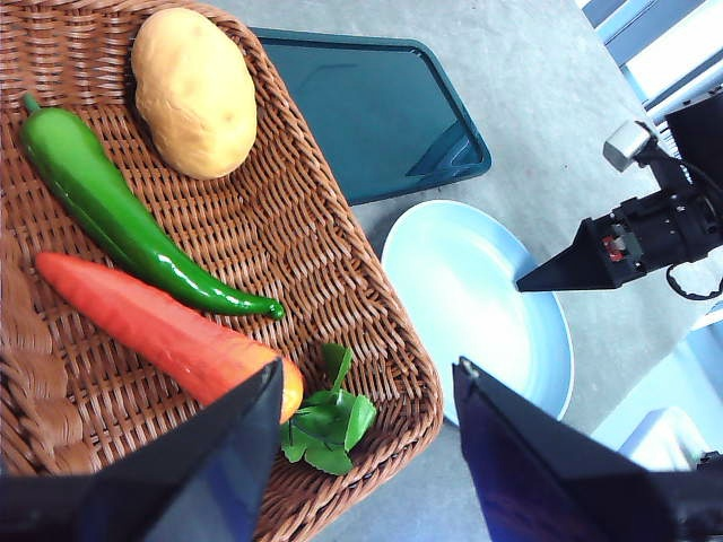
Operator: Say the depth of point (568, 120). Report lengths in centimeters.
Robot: About 69.8 cm from the camera.
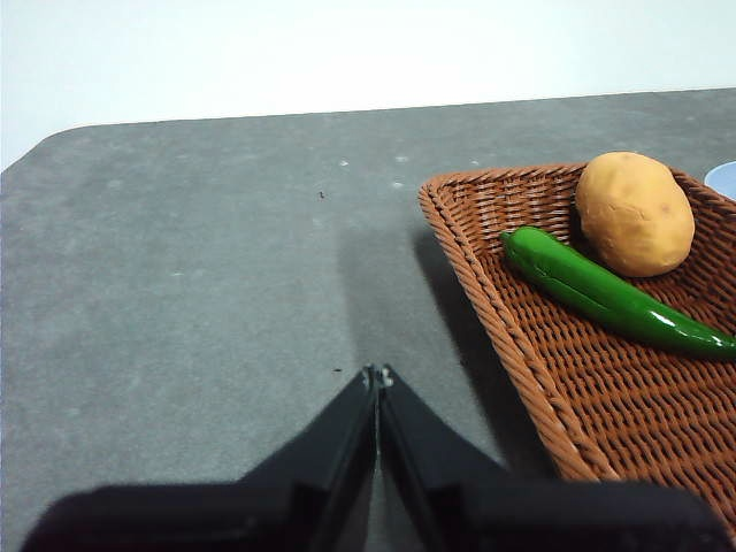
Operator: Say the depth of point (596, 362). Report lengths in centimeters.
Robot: About 28.8 cm from the camera.
